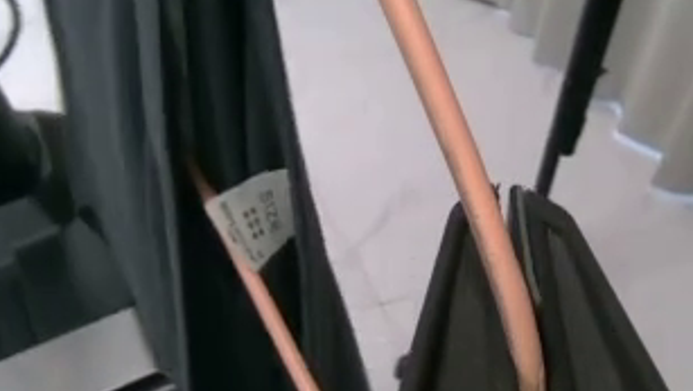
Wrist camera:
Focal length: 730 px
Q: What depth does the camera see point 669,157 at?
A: Its depth is about 1.55 m.
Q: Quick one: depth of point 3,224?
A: Close to 0.49 m.
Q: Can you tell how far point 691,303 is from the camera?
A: Looks like 1.37 m.
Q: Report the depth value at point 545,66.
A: I'd say 1.95 m.
